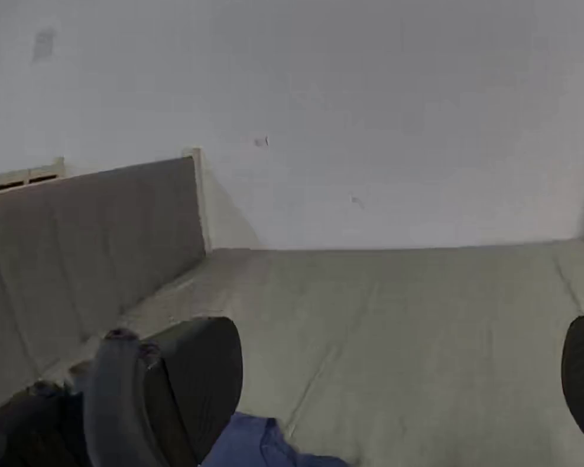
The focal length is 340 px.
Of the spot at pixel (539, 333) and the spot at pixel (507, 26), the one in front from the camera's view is the spot at pixel (539, 333).
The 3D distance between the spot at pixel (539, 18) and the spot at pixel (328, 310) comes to 112.5 cm.
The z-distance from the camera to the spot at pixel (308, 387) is 54.6 cm.
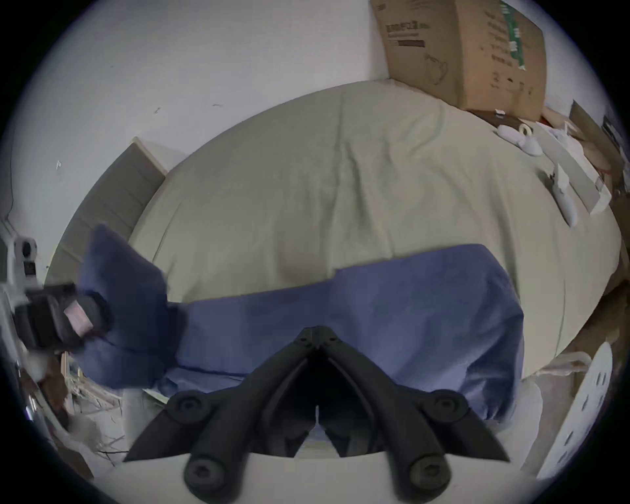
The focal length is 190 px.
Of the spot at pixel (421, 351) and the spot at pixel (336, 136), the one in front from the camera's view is the spot at pixel (421, 351).
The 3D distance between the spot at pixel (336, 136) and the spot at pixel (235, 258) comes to 33.4 cm.
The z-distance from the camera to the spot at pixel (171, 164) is 93.0 cm.
